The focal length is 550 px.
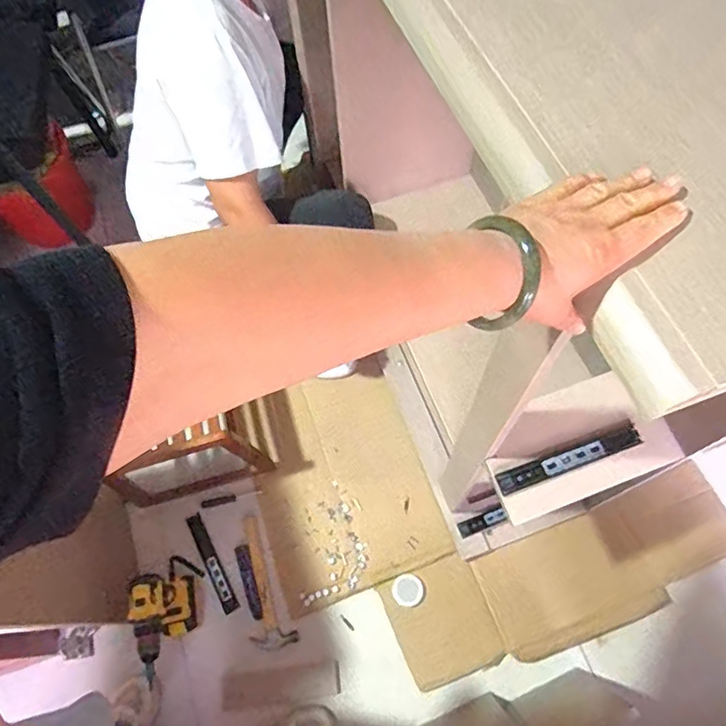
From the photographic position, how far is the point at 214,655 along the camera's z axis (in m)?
1.167

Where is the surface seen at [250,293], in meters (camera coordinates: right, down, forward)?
(-0.044, -0.027, 0.214)

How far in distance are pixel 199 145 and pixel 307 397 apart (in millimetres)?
655

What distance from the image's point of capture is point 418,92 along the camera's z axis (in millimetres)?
1008

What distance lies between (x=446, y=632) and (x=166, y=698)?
59.9cm

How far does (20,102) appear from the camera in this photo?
5.520ft

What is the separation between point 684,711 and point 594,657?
0.338m

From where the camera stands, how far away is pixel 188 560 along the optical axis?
49.59 inches

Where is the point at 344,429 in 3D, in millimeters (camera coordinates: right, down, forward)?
(-48, 169, 1388)

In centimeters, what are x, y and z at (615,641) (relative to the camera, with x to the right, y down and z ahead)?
(53.6, 59.2, 115.8)

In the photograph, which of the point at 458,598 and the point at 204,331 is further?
the point at 458,598

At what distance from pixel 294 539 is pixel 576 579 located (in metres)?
0.641

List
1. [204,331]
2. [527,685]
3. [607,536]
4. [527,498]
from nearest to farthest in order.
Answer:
[204,331] < [527,498] < [527,685] < [607,536]

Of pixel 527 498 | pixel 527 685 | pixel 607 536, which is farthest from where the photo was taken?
pixel 607 536

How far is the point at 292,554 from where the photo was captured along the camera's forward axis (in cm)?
123.9

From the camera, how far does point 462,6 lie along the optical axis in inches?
40.33

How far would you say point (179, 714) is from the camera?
1109 mm

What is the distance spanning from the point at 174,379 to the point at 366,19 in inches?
35.63

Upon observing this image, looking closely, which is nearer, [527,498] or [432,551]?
[527,498]

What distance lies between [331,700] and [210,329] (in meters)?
1.190

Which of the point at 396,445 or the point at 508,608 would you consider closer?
the point at 508,608

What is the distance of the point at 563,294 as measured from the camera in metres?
0.346

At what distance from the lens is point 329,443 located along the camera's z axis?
54.16 inches
